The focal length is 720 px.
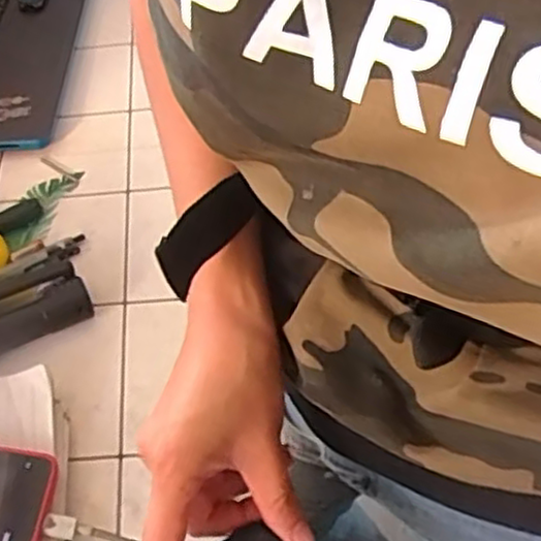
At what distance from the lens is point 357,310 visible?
32.8cm

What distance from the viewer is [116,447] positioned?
456mm

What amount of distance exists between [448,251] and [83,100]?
1.830 ft

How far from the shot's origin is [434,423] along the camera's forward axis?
0.319 m

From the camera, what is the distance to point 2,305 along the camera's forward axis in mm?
491

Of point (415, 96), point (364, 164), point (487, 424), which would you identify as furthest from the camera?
point (487, 424)

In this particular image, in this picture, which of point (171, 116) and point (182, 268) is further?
point (171, 116)

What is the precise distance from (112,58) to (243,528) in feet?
1.729

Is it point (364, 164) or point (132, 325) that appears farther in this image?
point (132, 325)

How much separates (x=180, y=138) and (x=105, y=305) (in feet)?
0.640

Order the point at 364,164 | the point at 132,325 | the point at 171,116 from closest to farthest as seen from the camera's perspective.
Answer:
the point at 364,164 < the point at 171,116 < the point at 132,325

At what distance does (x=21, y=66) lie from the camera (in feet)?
2.266

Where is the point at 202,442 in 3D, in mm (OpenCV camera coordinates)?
(-31, 76, 328)

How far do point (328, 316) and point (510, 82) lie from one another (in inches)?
6.94

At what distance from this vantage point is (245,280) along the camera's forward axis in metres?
0.343

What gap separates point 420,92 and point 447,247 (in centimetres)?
4.1

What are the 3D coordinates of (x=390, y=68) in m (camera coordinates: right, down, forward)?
(0.032, -0.054, 0.197)

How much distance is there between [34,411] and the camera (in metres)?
0.446

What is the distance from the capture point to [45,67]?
687mm

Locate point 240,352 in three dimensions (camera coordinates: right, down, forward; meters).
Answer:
(-0.015, 0.037, 0.335)

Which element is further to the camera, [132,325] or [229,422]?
[132,325]

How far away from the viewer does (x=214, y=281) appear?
344mm
